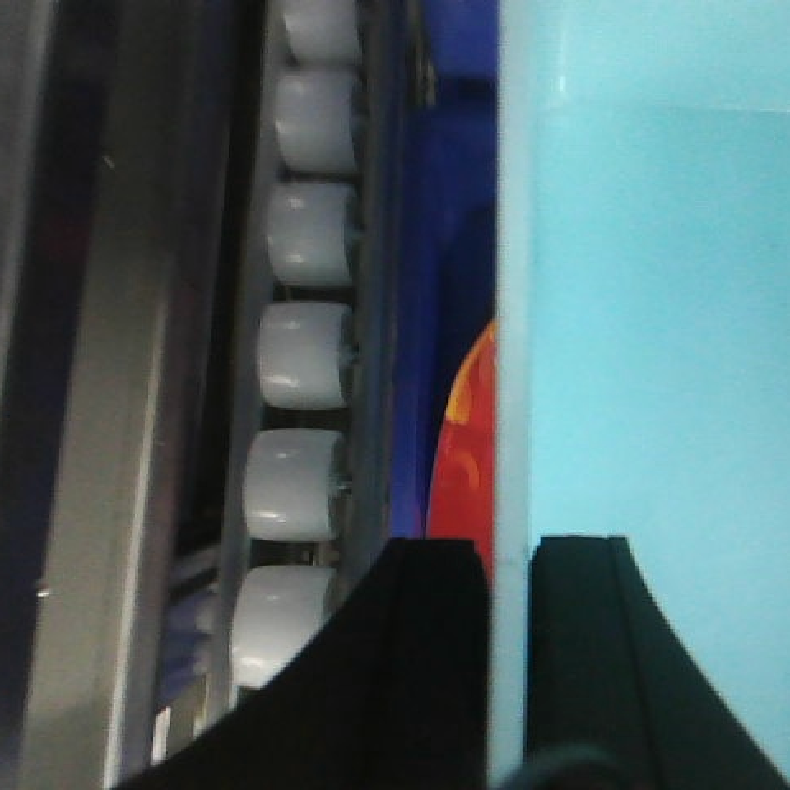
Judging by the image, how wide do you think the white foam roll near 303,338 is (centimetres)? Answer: 2.7 cm wide.
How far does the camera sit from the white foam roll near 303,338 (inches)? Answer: Close to 9.5 in.
